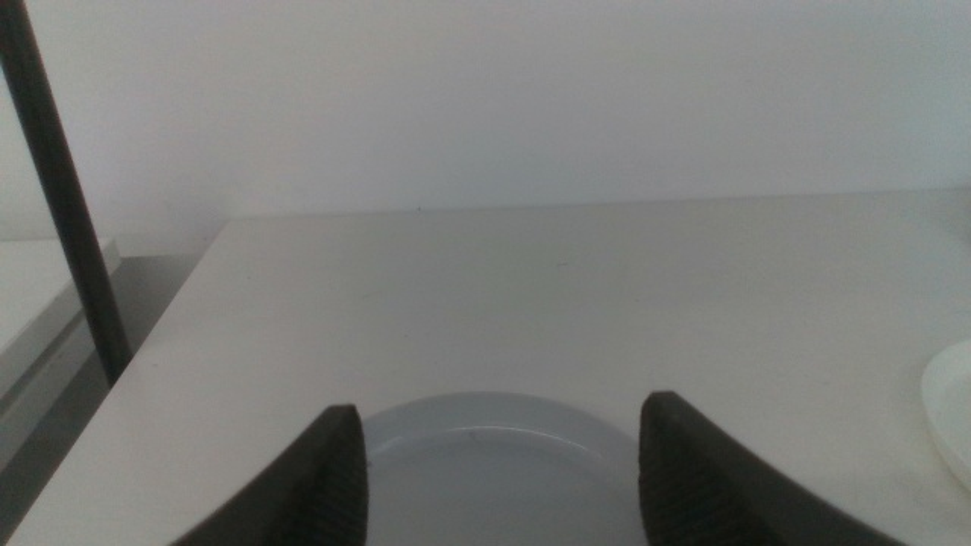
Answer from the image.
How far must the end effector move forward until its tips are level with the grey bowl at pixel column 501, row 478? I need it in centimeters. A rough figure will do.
18

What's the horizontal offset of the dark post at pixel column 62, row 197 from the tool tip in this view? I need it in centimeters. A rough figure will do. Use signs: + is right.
-25

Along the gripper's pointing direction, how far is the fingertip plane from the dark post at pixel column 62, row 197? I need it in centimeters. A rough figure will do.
29

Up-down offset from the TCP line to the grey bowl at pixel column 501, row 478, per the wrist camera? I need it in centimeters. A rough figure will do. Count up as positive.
-15

